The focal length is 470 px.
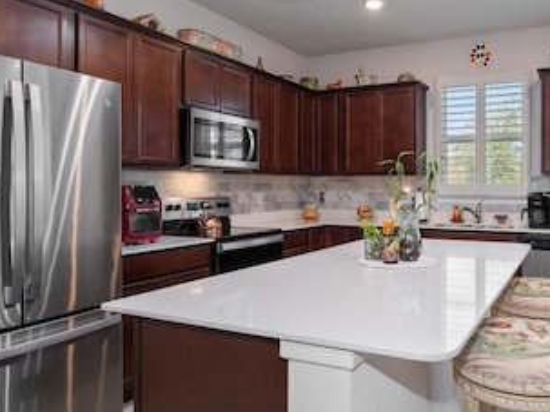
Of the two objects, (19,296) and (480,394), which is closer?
(480,394)

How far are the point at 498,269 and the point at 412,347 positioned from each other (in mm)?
1109

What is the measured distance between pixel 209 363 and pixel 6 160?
1249mm

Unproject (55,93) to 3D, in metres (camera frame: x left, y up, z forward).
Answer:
(0.90, 0.49, 2.28)

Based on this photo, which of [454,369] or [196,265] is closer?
[454,369]

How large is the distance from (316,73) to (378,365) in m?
4.69

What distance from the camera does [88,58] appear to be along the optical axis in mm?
3002

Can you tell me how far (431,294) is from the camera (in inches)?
59.7

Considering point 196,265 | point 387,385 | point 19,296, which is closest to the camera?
point 387,385

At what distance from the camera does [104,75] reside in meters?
3.09

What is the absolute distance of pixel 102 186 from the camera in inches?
98.4

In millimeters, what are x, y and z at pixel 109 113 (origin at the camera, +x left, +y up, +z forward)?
(757, 459, 2525)

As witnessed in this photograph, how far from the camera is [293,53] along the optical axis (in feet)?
17.5

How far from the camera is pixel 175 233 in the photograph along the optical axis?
12.5 ft

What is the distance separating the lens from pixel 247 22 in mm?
4496

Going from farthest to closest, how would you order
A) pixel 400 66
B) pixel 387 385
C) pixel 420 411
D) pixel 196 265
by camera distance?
pixel 400 66
pixel 196 265
pixel 420 411
pixel 387 385

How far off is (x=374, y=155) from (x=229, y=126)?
5.13ft

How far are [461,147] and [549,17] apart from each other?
145 cm

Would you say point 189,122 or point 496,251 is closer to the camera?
point 496,251

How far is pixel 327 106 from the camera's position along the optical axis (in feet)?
16.3

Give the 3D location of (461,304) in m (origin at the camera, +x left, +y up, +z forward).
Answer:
(-0.58, -0.30, 1.38)

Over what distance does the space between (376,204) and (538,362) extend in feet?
12.2

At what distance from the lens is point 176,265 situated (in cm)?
315
